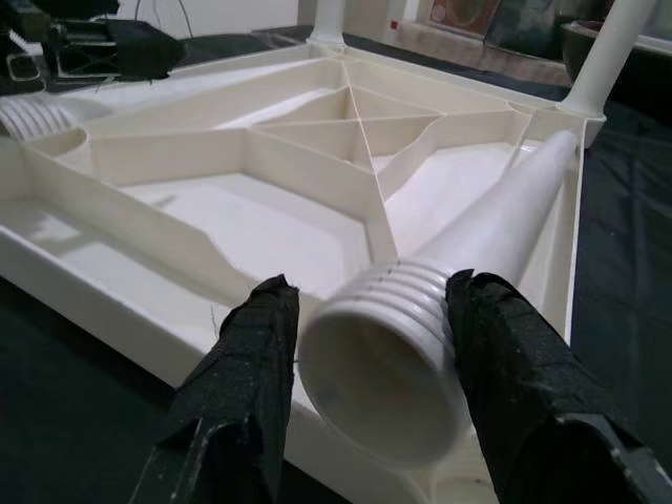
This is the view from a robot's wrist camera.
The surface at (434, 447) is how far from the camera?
Approximately 9.1 cm
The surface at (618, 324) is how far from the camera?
Approximately 21.9 cm
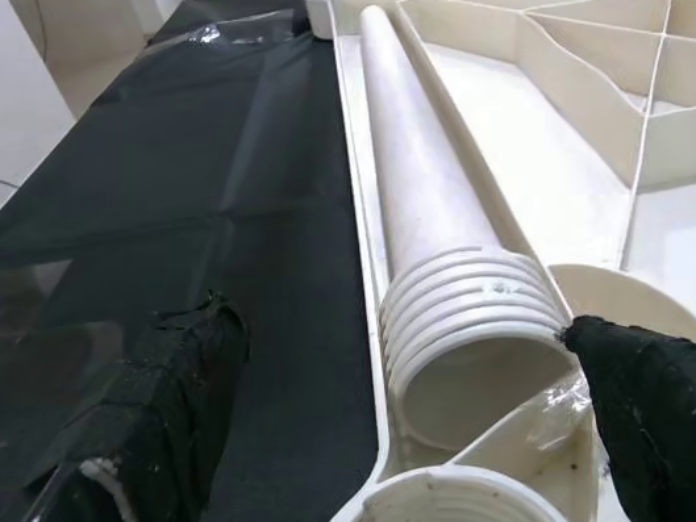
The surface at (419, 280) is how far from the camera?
Approximately 13.7 cm
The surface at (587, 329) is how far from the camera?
Approximately 9.6 cm
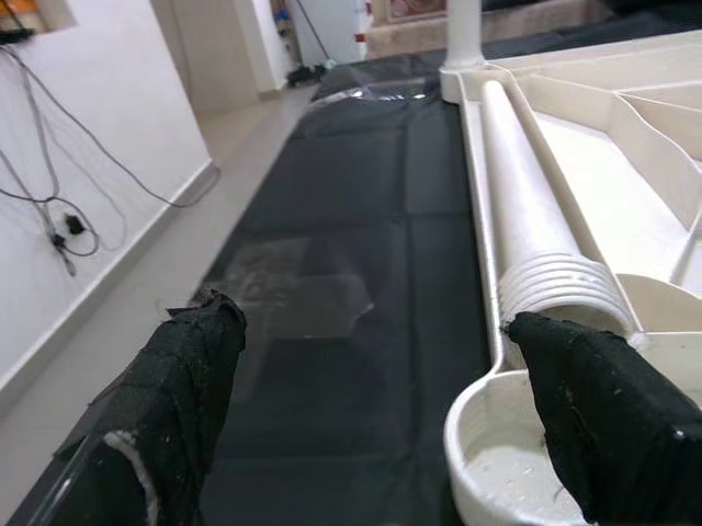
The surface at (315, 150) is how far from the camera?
Approximately 48.9 cm
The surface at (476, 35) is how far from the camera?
Approximately 50.1 cm
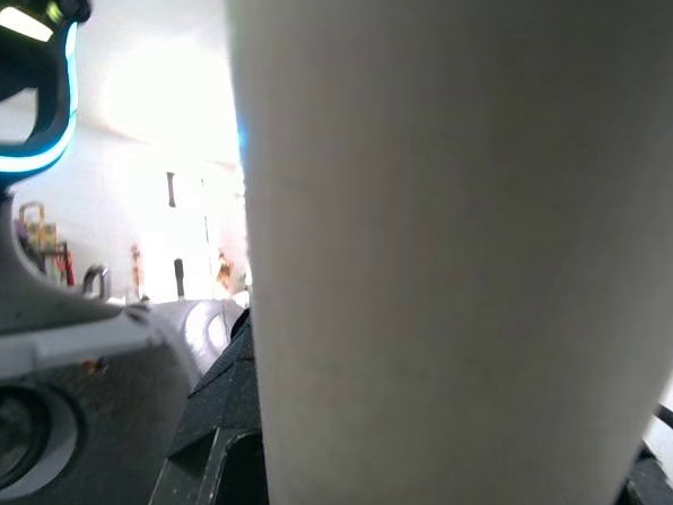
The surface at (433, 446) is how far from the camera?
Approximately 5.2 cm
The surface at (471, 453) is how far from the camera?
Approximately 5.2 cm
